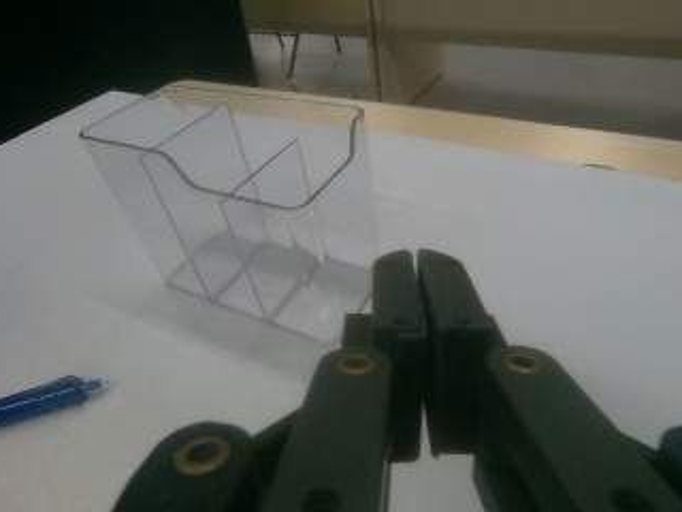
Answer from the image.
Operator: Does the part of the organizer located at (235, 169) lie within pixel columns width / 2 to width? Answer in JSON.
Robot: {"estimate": "no"}
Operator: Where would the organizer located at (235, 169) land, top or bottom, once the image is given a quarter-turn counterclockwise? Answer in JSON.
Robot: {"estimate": "bottom"}
